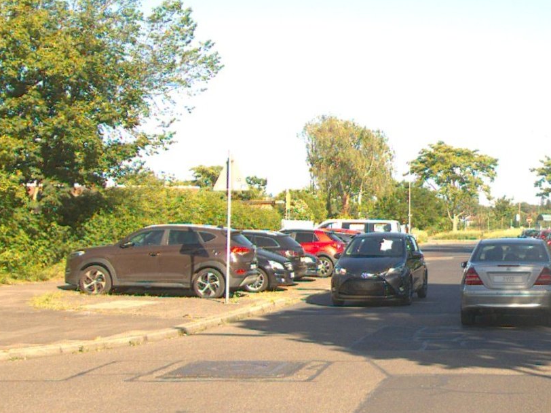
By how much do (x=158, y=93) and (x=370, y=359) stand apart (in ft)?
70.9

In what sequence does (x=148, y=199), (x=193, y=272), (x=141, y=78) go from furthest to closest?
1. (x=148, y=199)
2. (x=141, y=78)
3. (x=193, y=272)

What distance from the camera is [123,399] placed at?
10.5 m

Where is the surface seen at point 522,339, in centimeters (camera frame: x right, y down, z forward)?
(352, 182, 1537)

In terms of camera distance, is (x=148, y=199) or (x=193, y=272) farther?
(x=148, y=199)

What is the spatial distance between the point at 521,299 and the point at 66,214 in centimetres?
1980

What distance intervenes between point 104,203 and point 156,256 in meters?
8.38

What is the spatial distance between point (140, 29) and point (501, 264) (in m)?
18.2

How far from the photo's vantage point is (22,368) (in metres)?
13.4

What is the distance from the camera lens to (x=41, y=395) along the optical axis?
10.9 meters

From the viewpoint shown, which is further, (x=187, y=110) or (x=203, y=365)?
(x=187, y=110)

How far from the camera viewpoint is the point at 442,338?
52.2 feet

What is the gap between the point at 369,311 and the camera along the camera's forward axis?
70.0ft

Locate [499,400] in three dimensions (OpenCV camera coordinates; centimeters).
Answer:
(203, 168, 977)

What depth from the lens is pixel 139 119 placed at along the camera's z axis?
33249 millimetres

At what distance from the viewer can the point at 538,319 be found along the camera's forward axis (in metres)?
19.0

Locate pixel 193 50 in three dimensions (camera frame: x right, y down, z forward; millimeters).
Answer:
(-2414, -4452, 33596)

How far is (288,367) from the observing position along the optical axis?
12.7 meters

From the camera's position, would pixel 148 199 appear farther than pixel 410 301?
Yes

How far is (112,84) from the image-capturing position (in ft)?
111

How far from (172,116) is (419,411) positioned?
1020 inches

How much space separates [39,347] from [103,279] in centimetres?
1140

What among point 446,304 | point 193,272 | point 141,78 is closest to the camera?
point 446,304
